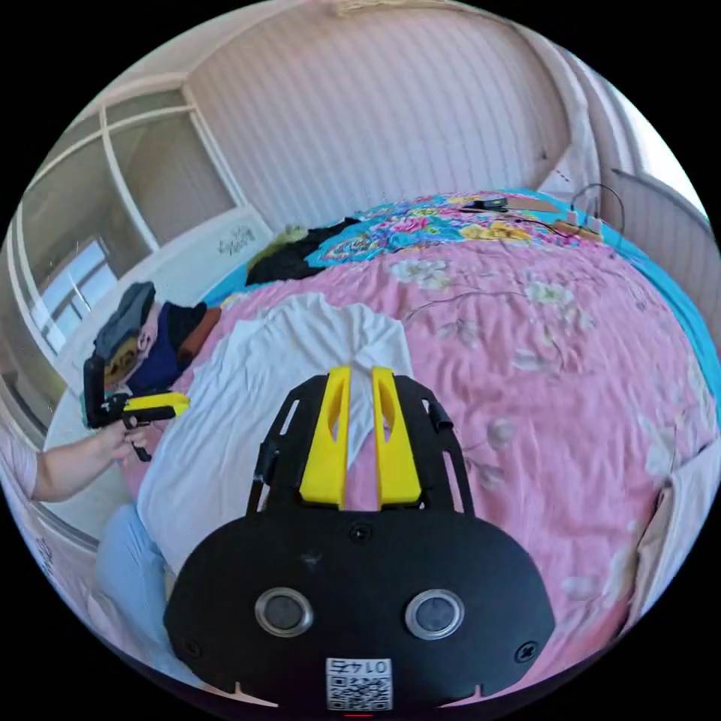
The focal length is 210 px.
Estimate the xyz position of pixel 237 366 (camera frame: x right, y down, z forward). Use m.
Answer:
(-0.236, -0.006, 0.369)

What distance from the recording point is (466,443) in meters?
0.159

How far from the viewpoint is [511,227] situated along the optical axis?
42.3 cm

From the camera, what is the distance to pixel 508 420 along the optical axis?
157mm

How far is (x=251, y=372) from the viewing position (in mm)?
338

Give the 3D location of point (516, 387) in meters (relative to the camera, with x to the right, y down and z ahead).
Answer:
(0.155, 0.017, 0.173)

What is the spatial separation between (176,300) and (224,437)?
1113 mm

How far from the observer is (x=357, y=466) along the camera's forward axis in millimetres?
176

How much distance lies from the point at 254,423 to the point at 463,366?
267mm

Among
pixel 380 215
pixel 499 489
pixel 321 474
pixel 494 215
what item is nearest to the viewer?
pixel 321 474

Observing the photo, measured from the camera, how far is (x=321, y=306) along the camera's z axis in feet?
1.231

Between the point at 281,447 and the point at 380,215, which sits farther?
the point at 380,215

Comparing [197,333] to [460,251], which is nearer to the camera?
[460,251]

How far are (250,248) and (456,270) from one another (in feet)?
4.931

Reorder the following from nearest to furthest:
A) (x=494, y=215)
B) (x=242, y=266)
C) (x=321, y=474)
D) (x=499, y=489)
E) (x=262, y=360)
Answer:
(x=321, y=474), (x=499, y=489), (x=262, y=360), (x=494, y=215), (x=242, y=266)

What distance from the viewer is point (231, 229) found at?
111.0cm

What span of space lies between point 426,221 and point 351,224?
0.435m

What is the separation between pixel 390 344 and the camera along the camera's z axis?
0.270 m

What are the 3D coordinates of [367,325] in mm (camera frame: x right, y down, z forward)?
(12, -65, 310)

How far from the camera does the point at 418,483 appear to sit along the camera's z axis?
61mm

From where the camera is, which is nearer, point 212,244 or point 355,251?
point 355,251

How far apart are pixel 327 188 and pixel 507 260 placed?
54.52 inches

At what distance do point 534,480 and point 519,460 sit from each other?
0.021 meters
